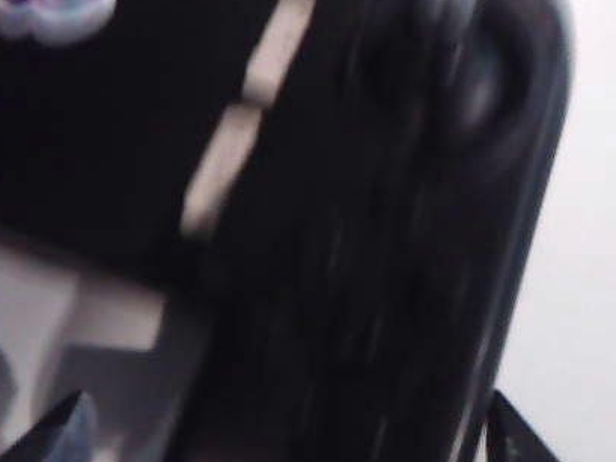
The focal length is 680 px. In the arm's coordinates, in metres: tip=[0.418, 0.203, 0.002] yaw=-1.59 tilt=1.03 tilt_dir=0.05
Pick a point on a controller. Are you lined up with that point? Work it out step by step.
Controller: at (285, 118)
Where the gripper would land, going straight down: (285, 398)
Error right in the picture ≈ -0.001 m
Error up in the picture ≈ 0.041 m
Picture right, in the arm's axes = (cos(yaw), sin(yaw)) = (cos(-1.59), sin(-1.59)) = (-0.019, -1.000)
Picture up, in the arm's axes = (-sin(yaw), cos(yaw)) = (1.000, -0.019)
Move = error right × picture right + error up × picture up = -0.001 × (-0.019, -1.000) + 0.041 × (1.000, -0.019) = (0.041, 0.000) m
Goal = tip + move = (0.418, 0.203) + (0.041, 0.000) = (0.459, 0.203) m
Length of the move = √(0.041² + 0.000²) = 0.041 m
Lined up (within 0.02 m)? 0.041 ≥ 0.02, so no
